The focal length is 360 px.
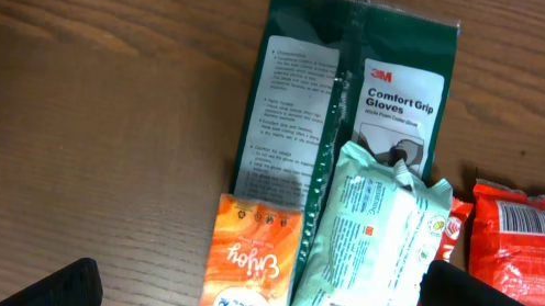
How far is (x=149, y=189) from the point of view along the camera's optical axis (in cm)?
24.0

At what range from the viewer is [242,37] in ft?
0.832

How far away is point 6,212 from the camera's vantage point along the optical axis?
0.231m

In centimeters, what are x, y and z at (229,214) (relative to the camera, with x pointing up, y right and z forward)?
(-3.6, -2.5, 20.6)

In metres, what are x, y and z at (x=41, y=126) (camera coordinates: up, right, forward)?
(0.018, -0.158, 0.236)

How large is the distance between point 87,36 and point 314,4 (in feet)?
0.532

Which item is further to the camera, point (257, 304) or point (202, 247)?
point (202, 247)

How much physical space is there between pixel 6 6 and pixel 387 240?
0.981ft

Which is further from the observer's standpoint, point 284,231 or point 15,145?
point 15,145

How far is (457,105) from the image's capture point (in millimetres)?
264

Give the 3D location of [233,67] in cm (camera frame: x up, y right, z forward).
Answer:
(6.0, -2.8, 25.1)

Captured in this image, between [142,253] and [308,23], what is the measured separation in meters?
0.196

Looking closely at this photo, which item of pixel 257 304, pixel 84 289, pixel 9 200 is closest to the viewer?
pixel 84 289

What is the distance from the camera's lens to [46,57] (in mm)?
240

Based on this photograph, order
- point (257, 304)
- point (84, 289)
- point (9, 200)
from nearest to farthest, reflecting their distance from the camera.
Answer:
point (84, 289)
point (257, 304)
point (9, 200)

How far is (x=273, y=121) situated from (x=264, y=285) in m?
0.104

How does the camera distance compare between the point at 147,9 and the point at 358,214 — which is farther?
the point at 147,9

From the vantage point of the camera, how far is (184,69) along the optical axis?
0.814 feet

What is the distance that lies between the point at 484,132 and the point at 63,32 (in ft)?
1.014

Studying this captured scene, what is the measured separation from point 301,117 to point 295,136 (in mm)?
13

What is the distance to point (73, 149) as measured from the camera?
237 millimetres

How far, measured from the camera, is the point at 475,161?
0.262m

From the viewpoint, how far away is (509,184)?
263 millimetres
